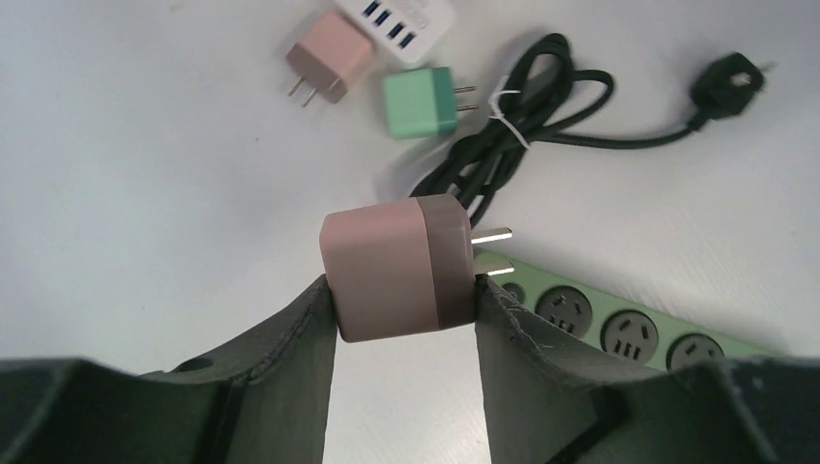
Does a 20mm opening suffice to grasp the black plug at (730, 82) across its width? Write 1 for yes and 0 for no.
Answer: 0
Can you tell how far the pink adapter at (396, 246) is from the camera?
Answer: 123mm
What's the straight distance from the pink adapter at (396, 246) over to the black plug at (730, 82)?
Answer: 280mm
